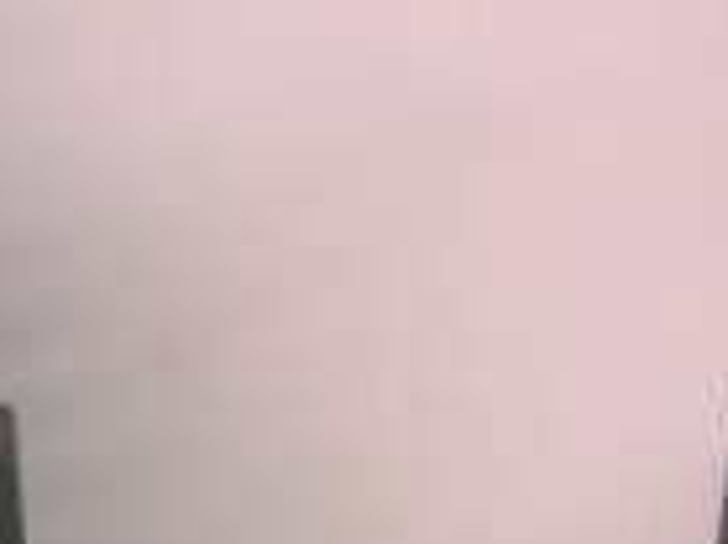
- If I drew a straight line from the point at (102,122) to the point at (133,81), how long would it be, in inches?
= 0.5
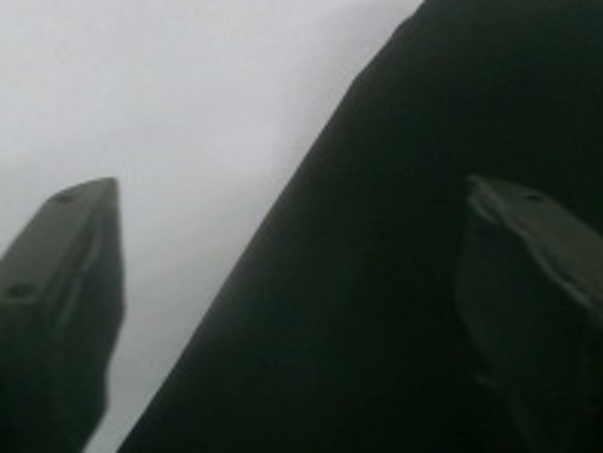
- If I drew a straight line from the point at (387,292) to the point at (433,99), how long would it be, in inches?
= 2.0
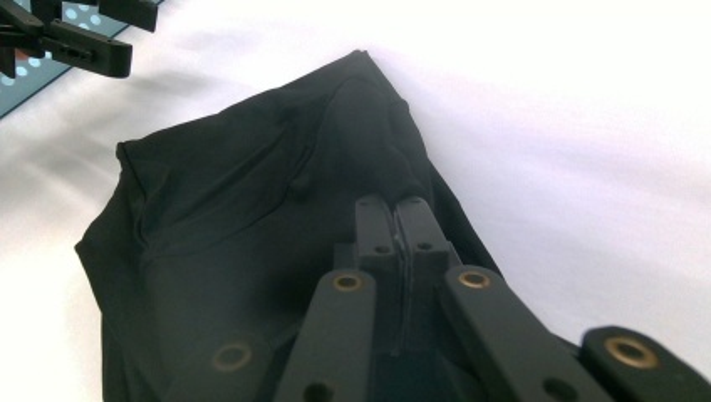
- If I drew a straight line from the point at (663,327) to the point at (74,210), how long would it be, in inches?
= 13.7
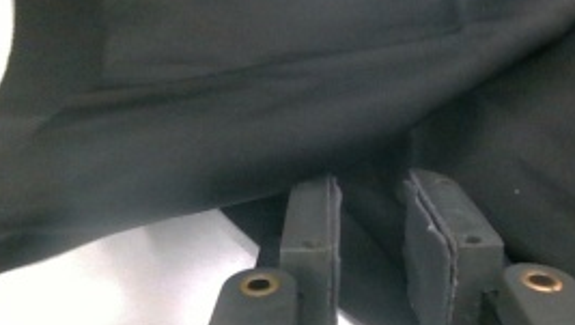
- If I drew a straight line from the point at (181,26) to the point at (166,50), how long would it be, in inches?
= 0.5
